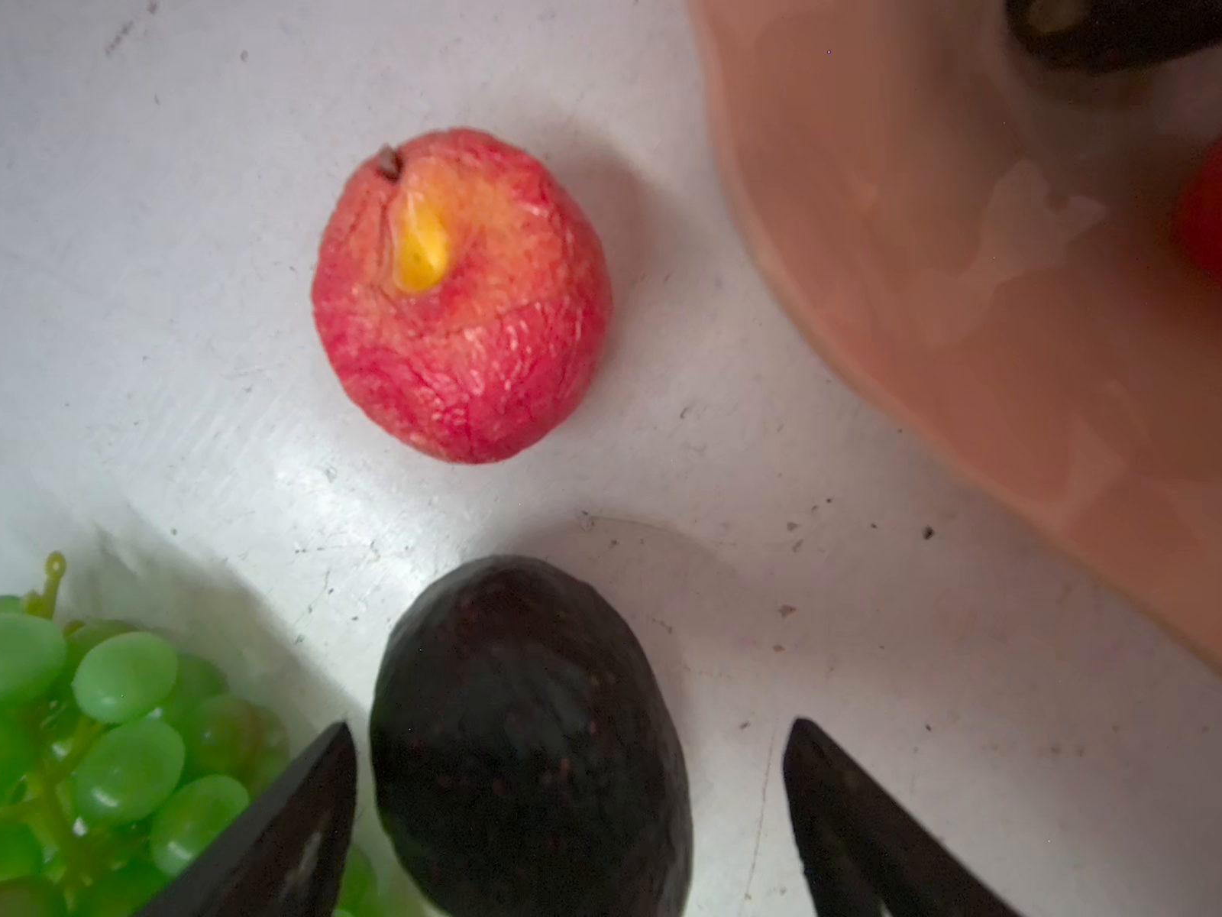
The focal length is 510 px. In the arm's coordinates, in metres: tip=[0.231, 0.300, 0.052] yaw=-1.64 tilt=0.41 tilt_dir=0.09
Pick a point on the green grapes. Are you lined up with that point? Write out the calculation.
Green grapes: at (17, 738)
Going straight down, the gripper lands at: (560, 749)
Error right in the picture ~ -0.116 m
Error up in the picture ~ -0.006 m (measured in the arm's xy plane; from this camera angle, the point appears above the landing spot)
Picture right, in the arm's axes = (cos(yaw), sin(yaw)) = (cos(-1.64), sin(-1.64)) = (-0.069, -0.998)
Picture up, in the arm's axes = (-sin(yaw), cos(yaw)) = (0.998, -0.069)
Move = error right * picture right + error up * picture up = -0.116 * (-0.069, -0.998) + (-0.006) * (0.998, -0.069) = (0.002, 0.116) m
Target = tip + move = (0.231, 0.300) + (0.002, 0.116) = (0.233, 0.416) m
Length of the move = sqrt(0.002**2 + 0.116**2) = 0.116 m
Lined up (within 0.02 m)? 0.116 >= 0.02, so no
